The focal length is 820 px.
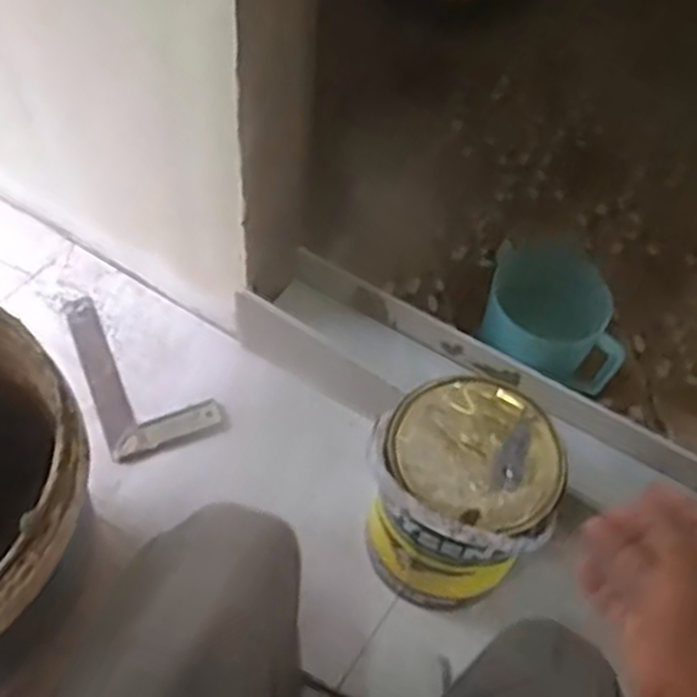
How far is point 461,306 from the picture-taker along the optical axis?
1.09 m

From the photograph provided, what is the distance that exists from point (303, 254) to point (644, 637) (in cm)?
64.9

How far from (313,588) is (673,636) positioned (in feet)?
1.71

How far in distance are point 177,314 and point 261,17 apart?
0.47 metres

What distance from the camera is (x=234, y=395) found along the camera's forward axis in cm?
99.3

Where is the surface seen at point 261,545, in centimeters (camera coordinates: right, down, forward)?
(-6.5, 14.8, 61.6)

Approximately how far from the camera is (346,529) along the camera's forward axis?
3.038 feet

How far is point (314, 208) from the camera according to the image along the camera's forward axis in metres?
1.10

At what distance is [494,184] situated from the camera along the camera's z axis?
118.4 cm

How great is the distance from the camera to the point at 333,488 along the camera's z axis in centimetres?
94.9

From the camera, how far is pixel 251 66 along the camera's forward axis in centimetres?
68.8

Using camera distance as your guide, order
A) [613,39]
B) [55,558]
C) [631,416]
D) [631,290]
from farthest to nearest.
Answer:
[613,39]
[631,290]
[631,416]
[55,558]

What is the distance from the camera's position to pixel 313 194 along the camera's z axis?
110.3cm

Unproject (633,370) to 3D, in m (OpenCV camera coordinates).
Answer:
(0.359, 0.028, 1.023)

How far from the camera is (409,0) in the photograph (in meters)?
1.37

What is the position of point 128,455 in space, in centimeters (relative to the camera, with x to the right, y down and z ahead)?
(-24.7, 12.0, 92.4)

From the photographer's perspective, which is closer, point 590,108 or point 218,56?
point 218,56

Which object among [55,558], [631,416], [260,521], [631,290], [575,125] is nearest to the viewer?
[55,558]

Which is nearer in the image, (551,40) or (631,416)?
(631,416)

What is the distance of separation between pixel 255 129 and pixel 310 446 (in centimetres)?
38.7

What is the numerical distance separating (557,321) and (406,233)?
0.29 meters

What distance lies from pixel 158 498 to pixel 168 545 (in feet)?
0.98

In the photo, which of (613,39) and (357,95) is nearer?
(357,95)
